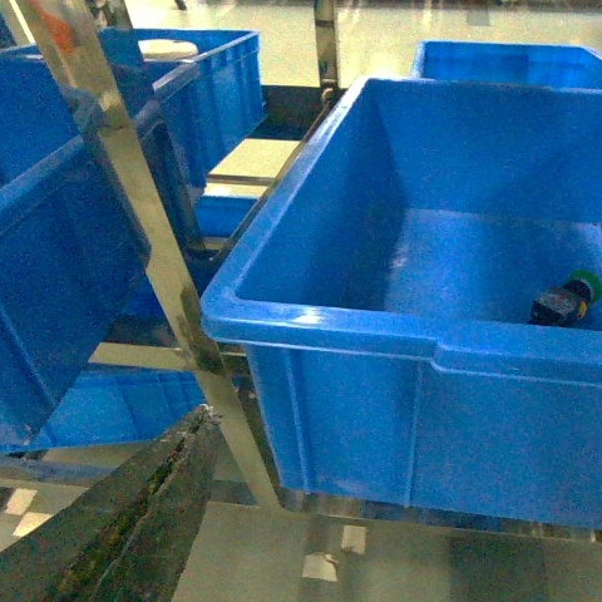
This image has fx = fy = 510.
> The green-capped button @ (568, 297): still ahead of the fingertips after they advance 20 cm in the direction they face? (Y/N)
Y
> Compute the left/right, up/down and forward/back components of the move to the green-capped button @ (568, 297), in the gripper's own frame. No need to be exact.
The gripper should go 17 cm to the right, 16 cm down and 36 cm forward.
